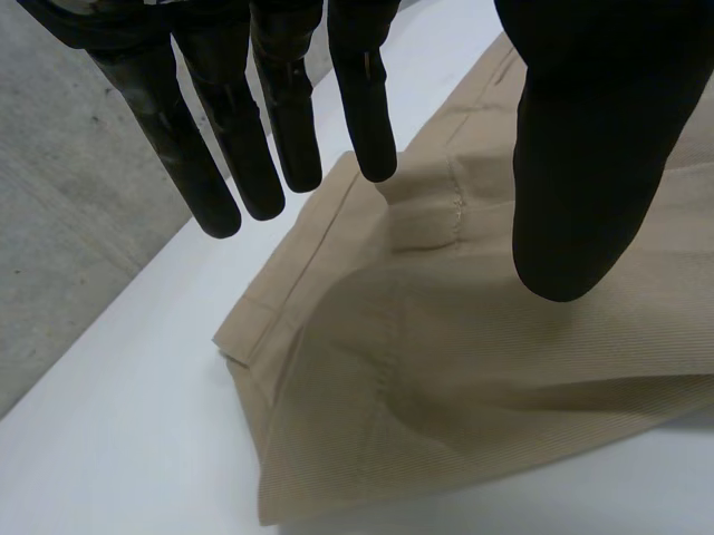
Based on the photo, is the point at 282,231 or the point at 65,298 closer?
the point at 282,231

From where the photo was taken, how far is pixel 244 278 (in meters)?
0.331

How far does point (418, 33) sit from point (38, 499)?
2.026 feet

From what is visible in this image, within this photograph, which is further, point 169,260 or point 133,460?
point 169,260

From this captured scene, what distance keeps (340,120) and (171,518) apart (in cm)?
40.0

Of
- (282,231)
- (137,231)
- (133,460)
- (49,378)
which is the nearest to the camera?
(133,460)

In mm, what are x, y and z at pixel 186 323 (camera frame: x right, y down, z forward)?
(-131, 40, 333)

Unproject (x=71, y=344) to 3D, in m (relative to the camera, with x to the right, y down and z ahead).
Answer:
(-0.309, 0.080, 0.468)

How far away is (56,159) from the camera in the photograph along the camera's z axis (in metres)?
0.467

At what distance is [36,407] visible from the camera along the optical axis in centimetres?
39.6

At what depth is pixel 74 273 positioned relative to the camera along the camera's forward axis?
47.4 centimetres

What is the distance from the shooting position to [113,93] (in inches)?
20.15

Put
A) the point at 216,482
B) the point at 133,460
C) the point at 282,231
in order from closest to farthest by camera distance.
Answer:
the point at 216,482, the point at 133,460, the point at 282,231

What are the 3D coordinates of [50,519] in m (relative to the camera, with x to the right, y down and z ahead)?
(-0.177, 0.144, 0.251)

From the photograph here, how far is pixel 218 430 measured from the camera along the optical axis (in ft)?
0.728

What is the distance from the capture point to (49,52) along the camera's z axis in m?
0.468

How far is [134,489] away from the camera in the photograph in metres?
0.226

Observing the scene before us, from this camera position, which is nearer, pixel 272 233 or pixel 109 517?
pixel 109 517

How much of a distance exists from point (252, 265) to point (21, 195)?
29.3 centimetres

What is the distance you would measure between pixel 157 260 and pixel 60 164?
14.2cm

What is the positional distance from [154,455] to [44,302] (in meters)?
0.313

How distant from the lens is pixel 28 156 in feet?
1.475

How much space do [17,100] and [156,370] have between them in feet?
1.147
